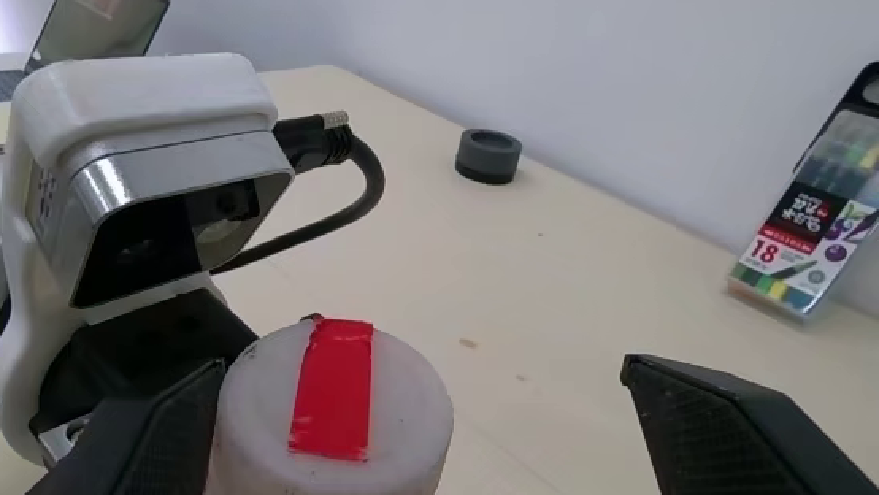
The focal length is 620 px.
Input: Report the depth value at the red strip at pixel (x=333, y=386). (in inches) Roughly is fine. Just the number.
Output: 4
